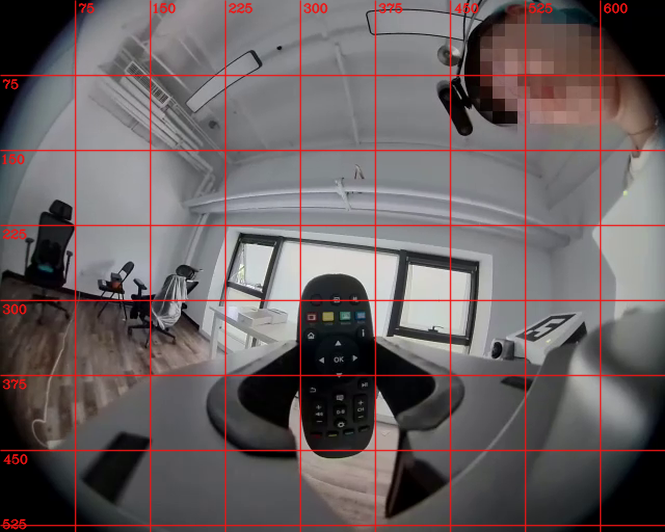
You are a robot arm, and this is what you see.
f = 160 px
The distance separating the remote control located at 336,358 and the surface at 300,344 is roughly 2.7 cm.
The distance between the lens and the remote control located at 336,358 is 10.0 cm.
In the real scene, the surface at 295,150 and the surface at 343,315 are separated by 275.7 cm, point to point.
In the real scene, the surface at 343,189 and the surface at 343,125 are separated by 136.8 cm, point to point.
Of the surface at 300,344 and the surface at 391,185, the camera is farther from the surface at 391,185.
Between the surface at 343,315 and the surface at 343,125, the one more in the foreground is the surface at 343,315.
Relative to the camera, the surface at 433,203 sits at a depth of 115.6 cm.
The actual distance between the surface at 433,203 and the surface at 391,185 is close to 42.4 cm.
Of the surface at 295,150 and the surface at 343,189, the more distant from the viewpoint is the surface at 295,150.
